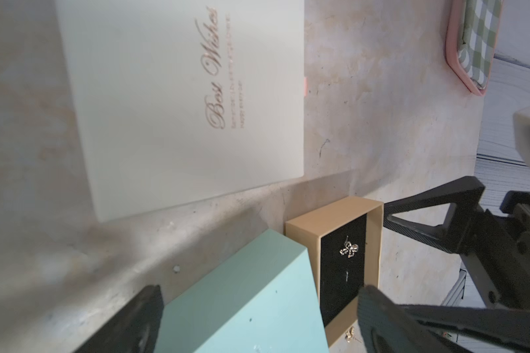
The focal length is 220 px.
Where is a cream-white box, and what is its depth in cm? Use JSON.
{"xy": [169, 78], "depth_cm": 7.4}
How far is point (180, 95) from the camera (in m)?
0.077
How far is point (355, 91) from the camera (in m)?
0.196
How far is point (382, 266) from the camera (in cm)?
27.3
